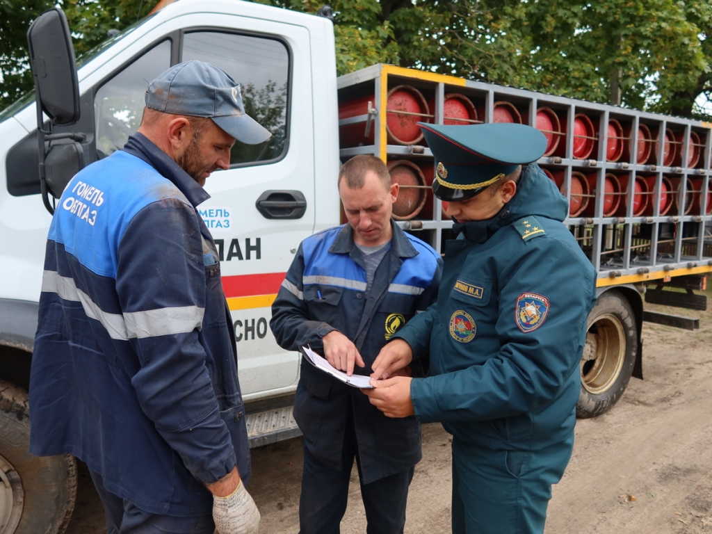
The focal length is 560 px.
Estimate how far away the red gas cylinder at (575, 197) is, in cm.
386.3
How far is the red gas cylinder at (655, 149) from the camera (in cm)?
442.6
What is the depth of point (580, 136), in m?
3.840
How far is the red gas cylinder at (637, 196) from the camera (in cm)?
425.4
